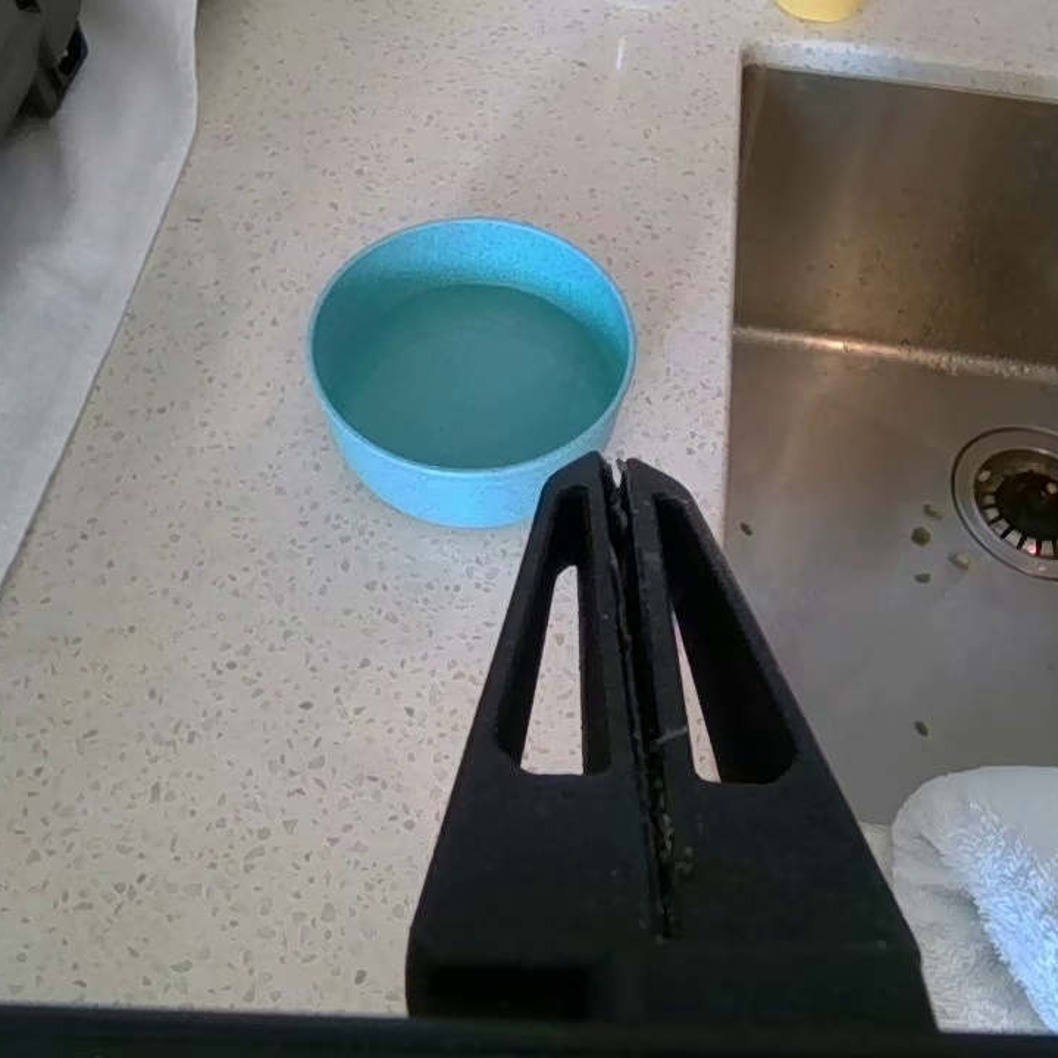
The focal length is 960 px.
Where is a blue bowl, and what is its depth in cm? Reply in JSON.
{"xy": [472, 321], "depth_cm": 37.7}
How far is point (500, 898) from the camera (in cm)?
6.9
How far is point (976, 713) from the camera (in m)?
0.48
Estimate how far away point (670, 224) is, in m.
0.43
